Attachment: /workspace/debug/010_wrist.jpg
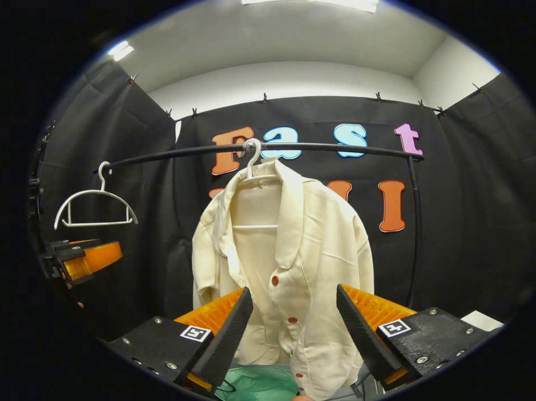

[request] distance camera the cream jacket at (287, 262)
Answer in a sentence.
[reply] The scene depth at the cream jacket at (287, 262) is 252 mm.
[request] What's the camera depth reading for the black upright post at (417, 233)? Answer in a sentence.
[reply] Relative to the camera, the black upright post at (417, 233) sits at a depth of 345 mm.
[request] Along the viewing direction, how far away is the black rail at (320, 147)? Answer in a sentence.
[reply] The scene depth at the black rail at (320, 147) is 390 mm.
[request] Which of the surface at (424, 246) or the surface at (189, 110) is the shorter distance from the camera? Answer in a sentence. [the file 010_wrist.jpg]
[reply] Between the surface at (424, 246) and the surface at (189, 110), the one that comes first in depth is the surface at (424, 246).
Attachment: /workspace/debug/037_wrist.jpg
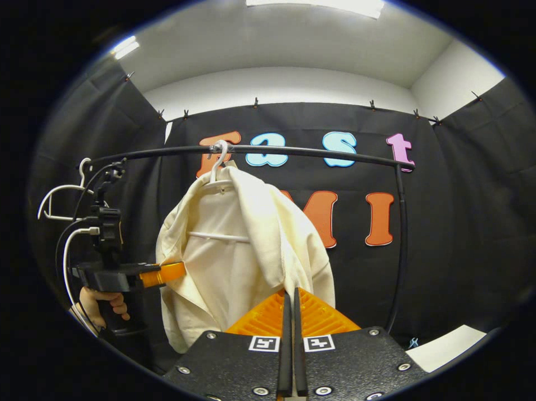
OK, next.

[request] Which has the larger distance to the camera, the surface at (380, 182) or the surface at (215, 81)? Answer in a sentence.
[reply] Between the surface at (215, 81) and the surface at (380, 182), the one that lies farther from the camera is the surface at (215, 81).
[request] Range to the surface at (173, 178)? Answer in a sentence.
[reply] The camera sees the surface at (173, 178) at a depth of 1093 mm.
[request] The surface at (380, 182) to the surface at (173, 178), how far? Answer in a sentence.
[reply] The Euclidean distance from the surface at (380, 182) to the surface at (173, 178) measures 1309 mm.
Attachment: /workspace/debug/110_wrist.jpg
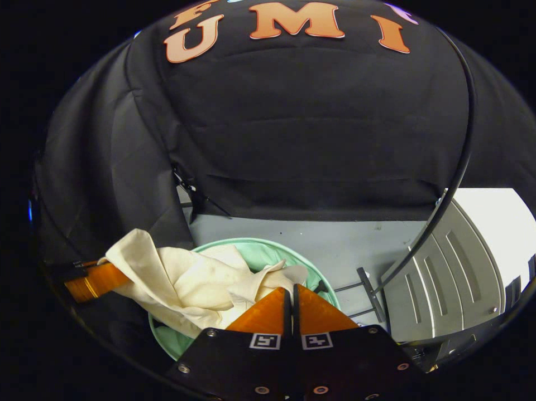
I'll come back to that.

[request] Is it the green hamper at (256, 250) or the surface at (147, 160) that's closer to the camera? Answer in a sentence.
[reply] Looking at the green hamper at (256, 250) and the surface at (147, 160), what sits nearer the lens is the green hamper at (256, 250).
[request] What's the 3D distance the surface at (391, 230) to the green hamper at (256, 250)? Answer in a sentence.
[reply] In the real scene, the surface at (391, 230) and the green hamper at (256, 250) are separated by 850 mm, point to point.
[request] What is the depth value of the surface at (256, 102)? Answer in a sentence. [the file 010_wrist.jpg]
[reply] The surface at (256, 102) has a depth from the camera of 1187 mm.
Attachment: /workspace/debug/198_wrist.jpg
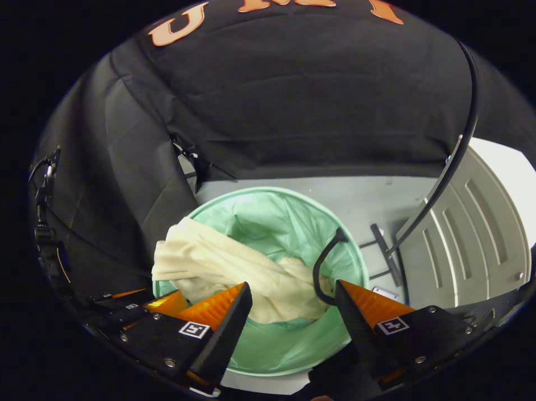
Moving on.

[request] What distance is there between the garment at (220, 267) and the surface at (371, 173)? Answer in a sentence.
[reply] The segment joining the garment at (220, 267) and the surface at (371, 173) has a length of 892 mm.
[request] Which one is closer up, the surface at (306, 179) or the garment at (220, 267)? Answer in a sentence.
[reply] Comparing the surface at (306, 179) with the garment at (220, 267), the nearer to the camera is the garment at (220, 267).
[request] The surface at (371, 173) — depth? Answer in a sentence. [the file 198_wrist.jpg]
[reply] Relative to the camera, the surface at (371, 173) sits at a depth of 830 mm.
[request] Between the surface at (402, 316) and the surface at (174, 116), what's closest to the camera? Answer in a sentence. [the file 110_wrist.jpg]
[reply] Between the surface at (402, 316) and the surface at (174, 116), the one that comes first in depth is the surface at (402, 316).
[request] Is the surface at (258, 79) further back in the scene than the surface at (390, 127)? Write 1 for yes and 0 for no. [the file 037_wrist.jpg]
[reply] 1
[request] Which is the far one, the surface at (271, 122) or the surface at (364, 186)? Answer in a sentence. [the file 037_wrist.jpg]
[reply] Given the surface at (271, 122) and the surface at (364, 186), the farther one from the lens is the surface at (271, 122).
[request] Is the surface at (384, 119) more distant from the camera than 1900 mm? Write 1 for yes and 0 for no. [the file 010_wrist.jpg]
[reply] 0
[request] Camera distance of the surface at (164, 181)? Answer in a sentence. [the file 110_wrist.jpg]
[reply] The camera is separated from the surface at (164, 181) by 764 mm.
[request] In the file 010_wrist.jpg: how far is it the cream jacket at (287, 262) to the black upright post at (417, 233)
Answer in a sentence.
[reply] A straight line from the cream jacket at (287, 262) to the black upright post at (417, 233) would be 382 mm long.
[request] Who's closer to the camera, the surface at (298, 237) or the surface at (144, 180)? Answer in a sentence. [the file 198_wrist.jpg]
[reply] Between the surface at (298, 237) and the surface at (144, 180), the one more in the foreground is the surface at (298, 237).
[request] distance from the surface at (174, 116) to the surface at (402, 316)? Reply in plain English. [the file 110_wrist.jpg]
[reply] Straight-line distance, the surface at (174, 116) to the surface at (402, 316): 1372 mm.
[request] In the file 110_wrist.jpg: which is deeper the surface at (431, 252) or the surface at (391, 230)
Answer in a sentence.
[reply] Between the surface at (431, 252) and the surface at (391, 230), the more distant from the lens is the surface at (391, 230).
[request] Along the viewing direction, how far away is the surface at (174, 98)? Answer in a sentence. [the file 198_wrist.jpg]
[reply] The camera sees the surface at (174, 98) at a depth of 644 mm.
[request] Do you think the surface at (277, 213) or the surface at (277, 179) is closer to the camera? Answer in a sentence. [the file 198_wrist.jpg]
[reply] Looking at the surface at (277, 213) and the surface at (277, 179), the camera sits closer to the surface at (277, 213).
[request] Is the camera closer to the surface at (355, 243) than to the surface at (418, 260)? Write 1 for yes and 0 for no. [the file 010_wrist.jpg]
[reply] 1
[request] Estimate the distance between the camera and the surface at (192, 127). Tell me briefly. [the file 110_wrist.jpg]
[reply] The surface at (192, 127) sits 743 mm from the camera.
